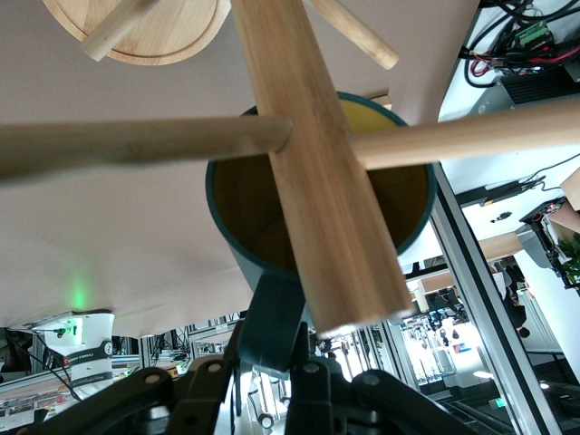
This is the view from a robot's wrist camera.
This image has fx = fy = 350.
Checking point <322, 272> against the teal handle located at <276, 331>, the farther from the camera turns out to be the teal handle located at <276, 331>.
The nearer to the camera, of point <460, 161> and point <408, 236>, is point <408, 236>.
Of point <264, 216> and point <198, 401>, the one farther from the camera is point <264, 216>.
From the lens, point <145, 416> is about 11 cm away.
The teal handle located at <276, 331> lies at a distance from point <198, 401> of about 4 cm.
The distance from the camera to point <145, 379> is 11 cm.
